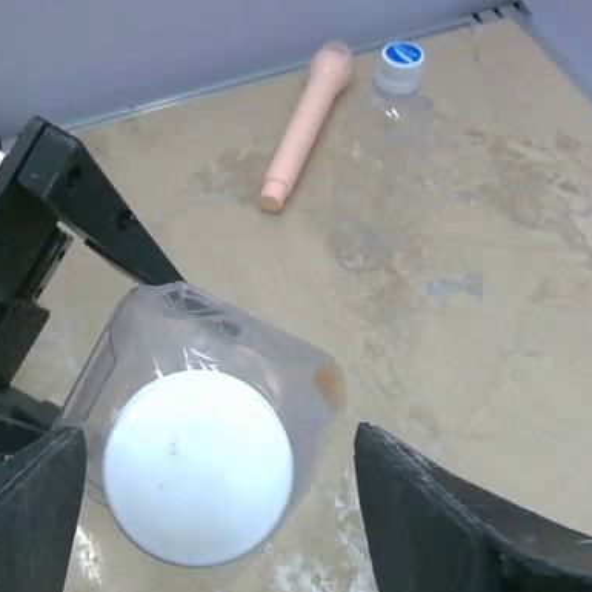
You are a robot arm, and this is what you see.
> Straight-line distance, the white cap @ x=196, y=466 to the pink stick @ x=305, y=123? Give it in centimetres. Tell me briefly.
Approximately 60.0 centimeters.
> Let's figure out how wide the small bottle is. Give it in centimetres. Tell me briefly.
About 8.9 centimeters.
> Could you tell me whether the white cap would fit into a gap 6.9 centimeters wide? Write 1 for yes and 0 for no.
1
> distance camera the pink stick
Give it in centimetres. Answer in a sentence.
Its depth is about 64.2 centimeters.
> The small bottle or the white cap, farther from camera? Answer in a sentence.
My answer is the small bottle.
